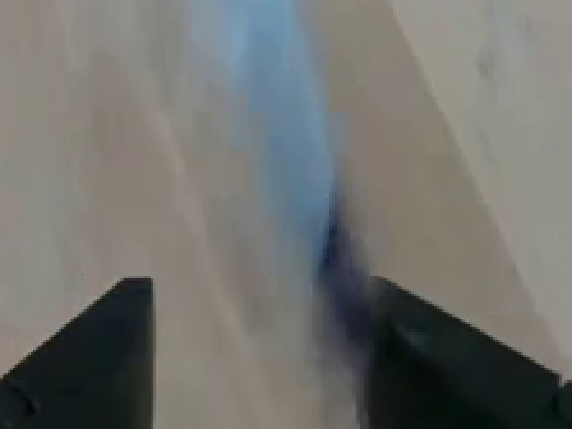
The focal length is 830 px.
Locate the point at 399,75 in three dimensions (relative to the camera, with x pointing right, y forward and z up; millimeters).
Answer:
(28, 212, 35)

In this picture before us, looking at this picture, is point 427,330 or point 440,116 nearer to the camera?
point 427,330

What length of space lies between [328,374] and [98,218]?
7.3cm

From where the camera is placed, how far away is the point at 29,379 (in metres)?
0.07

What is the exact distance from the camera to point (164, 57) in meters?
0.23

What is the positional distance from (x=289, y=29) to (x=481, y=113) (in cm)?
5.6

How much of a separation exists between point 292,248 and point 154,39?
7.9cm

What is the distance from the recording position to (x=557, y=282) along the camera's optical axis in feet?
0.60

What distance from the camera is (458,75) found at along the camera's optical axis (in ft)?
0.68

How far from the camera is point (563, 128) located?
197mm

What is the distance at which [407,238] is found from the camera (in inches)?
7.68

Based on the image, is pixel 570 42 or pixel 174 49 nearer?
pixel 570 42

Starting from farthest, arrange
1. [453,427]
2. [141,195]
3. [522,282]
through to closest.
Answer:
[141,195] > [522,282] > [453,427]

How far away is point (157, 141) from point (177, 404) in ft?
0.23

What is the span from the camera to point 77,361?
77mm

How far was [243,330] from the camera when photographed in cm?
19.5

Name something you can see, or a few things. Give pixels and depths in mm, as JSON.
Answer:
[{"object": "brush", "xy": [307, 190], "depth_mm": 205}]

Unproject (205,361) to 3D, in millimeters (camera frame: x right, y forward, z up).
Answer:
(-19, 194, -34)
